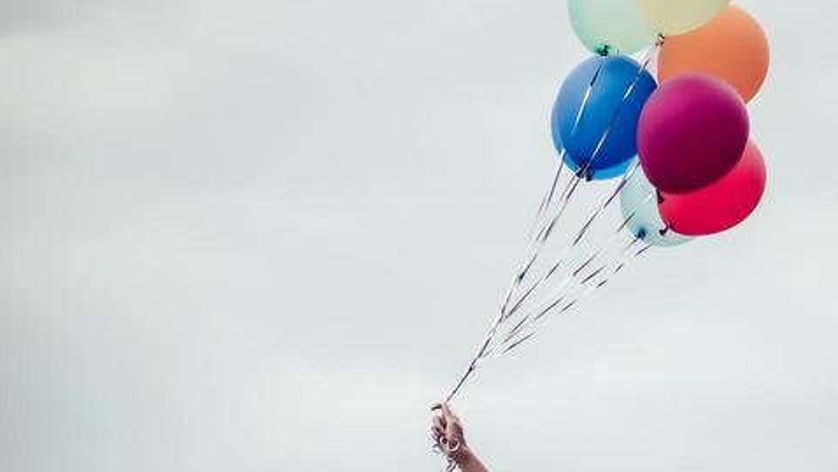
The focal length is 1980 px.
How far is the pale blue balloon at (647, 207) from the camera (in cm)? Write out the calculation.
Endpoints: (632, 170), (680, 244)
Real size ≈ 31.4 cm
Size in the image = √((680 - 632)² + (244 - 170)²) = 88 px
Distance = focal length · real size / size in the image = 1980 · 31.4 / 88 = 706.5 cm
